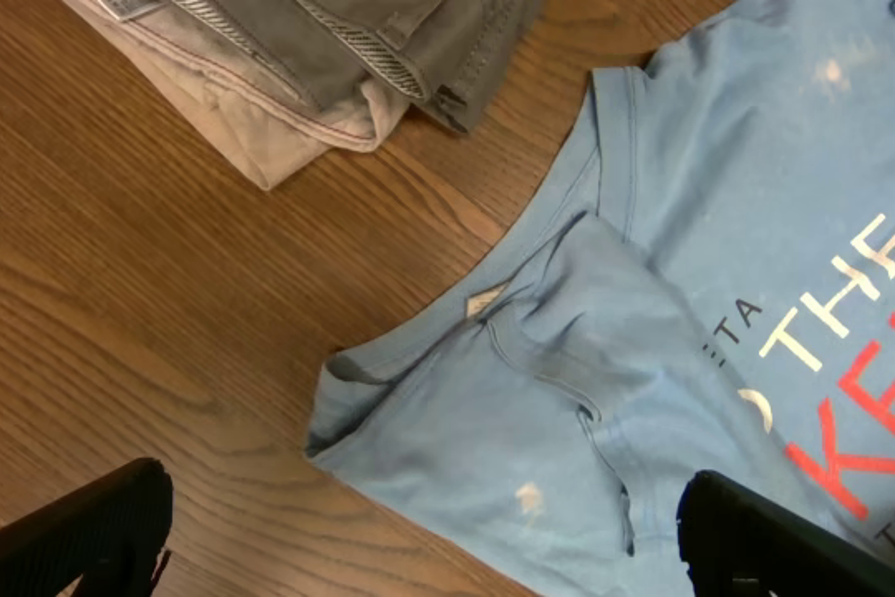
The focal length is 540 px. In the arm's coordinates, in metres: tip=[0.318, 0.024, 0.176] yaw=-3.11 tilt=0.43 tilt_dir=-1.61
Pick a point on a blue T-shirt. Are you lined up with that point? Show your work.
Blue T-shirt: at (698, 324)
Spot straight below the gripper: (416, 356)
Offset right in the image ≈ 0.147 m
Offset up in the image ≈ 0.017 m
Image right, in the arm's axes = (cos(yaw), sin(yaw)) = (cos(-3.11), sin(-3.11)) = (-1.000, -0.032)
Image up, in the arm's axes = (-sin(yaw), cos(yaw)) = (0.032, -1.000)
Move = offset right × image right + offset up × image up = 0.147 × (-1.000, -0.032) + 0.017 × (0.032, -1.000) = (-0.146, -0.022) m
New position = tip + move = (0.318, 0.024) + (-0.146, -0.022) = (0.172, 0.002) m
Length of the move = √((-0.146)² + (-0.022)²) = 0.148 m
Lined up (within 0.02 m)? 0.148 ≥ 0.02, so no
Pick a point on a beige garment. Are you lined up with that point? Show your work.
Beige garment: at (222, 90)
Spot straight below the gripper: (416, 356)
Offset right in the image ≈ -0.092 m
Offset up in the image ≈ 0.127 m
Image right, in the arm's axes = (cos(yaw), sin(yaw)) = (cos(-3.11), sin(-3.11)) = (-1.000, -0.032)
Image up, in the arm's axes = (-sin(yaw), cos(yaw)) = (0.032, -1.000)
Move = offset right × image right + offset up × image up = -0.092 × (-1.000, -0.032) + 0.127 × (0.032, -1.000) = (0.096, -0.124) m
New position = tip + move = (0.318, 0.024) + (0.096, -0.124) = (0.414, -0.100) m
Length of the move = √(0.096² + (-0.124)²) = 0.157 m
Lined up (within 0.02 m)? 0.157 ≥ 0.02, so no
